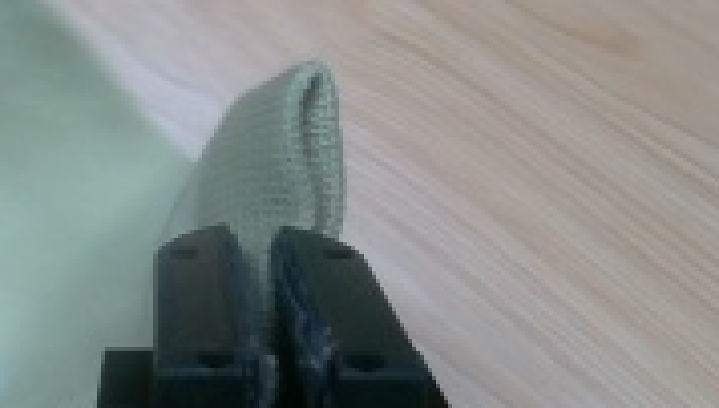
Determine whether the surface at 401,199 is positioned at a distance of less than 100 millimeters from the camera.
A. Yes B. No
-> B
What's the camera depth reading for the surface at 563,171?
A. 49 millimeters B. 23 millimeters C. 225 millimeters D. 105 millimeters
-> C
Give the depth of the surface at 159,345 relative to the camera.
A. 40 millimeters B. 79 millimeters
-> B
